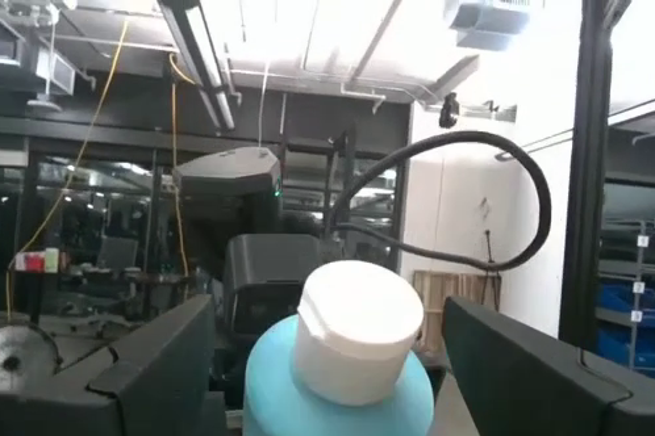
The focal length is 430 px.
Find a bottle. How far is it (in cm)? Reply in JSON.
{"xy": [338, 355], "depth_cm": 8.9}
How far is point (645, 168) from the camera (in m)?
4.203
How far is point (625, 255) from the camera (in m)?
4.134
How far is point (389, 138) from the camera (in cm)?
502.1
